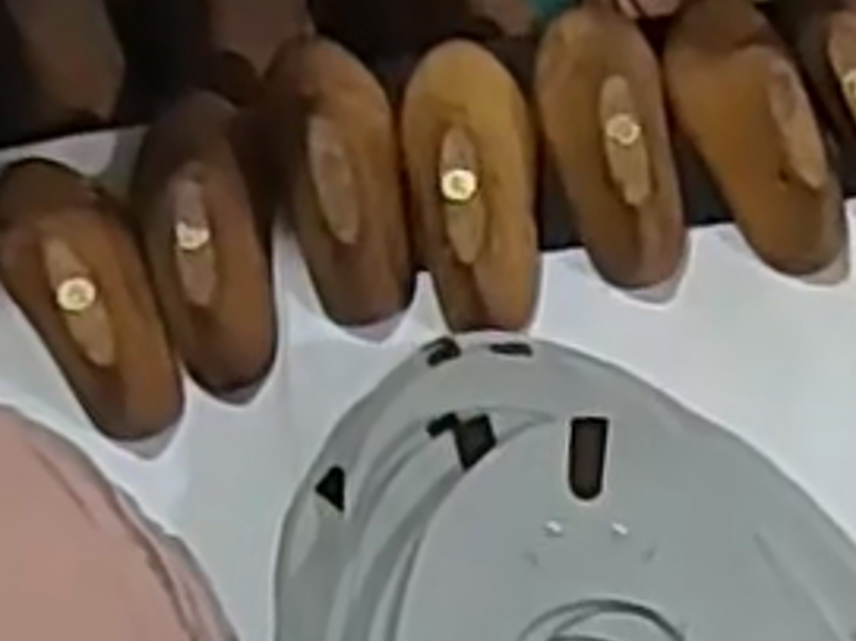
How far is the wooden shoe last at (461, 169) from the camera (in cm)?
74.7
